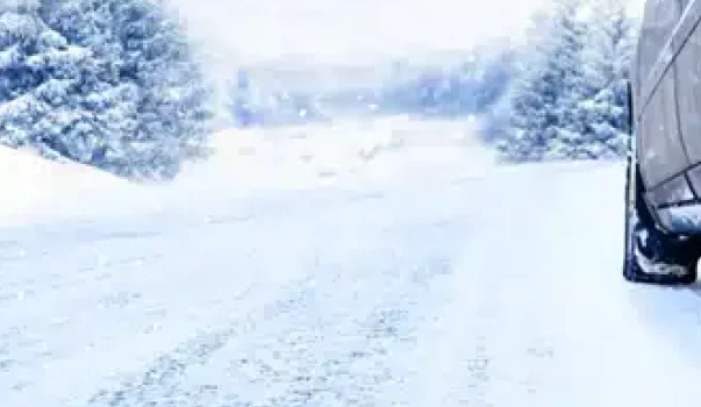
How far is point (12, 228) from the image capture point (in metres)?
7.35

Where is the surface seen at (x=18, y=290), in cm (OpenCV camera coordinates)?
(-129, 34, 382)

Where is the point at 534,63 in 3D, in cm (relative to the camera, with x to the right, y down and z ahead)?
(903, -689, 4489)

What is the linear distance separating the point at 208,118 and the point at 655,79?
35.8 meters

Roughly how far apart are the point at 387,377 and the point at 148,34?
3391cm

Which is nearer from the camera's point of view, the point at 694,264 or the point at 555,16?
the point at 694,264

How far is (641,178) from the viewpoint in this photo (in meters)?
3.88

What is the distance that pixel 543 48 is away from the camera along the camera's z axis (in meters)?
43.7

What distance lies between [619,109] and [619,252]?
1463 inches

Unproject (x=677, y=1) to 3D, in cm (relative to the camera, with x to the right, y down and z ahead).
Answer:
(97, -60, 267)

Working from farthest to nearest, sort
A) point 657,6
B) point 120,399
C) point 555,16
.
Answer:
point 555,16
point 657,6
point 120,399

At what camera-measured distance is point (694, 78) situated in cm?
244

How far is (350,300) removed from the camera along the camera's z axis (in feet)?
11.1

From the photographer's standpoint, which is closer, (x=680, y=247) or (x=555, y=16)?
(x=680, y=247)

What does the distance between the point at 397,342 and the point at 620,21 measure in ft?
141

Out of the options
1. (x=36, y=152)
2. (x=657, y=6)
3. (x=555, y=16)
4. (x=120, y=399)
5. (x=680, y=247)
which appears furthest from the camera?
(x=555, y=16)

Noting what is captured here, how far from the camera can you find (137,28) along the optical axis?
3422 centimetres

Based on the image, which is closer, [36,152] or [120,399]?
[120,399]

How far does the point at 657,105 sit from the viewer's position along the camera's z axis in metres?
3.17

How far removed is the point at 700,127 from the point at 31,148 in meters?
27.9

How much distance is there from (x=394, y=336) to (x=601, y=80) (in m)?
40.5

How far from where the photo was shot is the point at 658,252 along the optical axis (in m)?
3.81

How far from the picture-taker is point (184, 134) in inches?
1469
